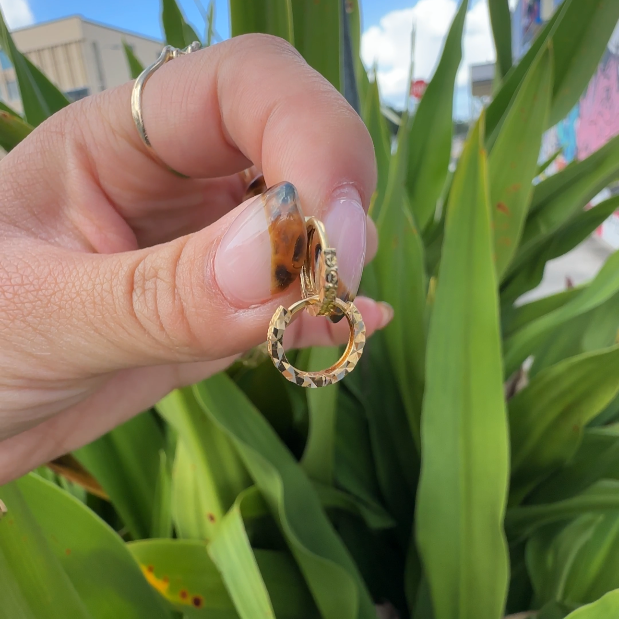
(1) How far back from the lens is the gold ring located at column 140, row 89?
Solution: 10.3 centimetres
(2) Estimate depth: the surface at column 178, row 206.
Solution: 12.3 centimetres
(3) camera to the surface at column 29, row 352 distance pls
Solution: 8.2 centimetres
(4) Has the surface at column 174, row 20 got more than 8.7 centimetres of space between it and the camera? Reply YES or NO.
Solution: YES
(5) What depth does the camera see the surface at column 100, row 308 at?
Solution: 7.6 centimetres
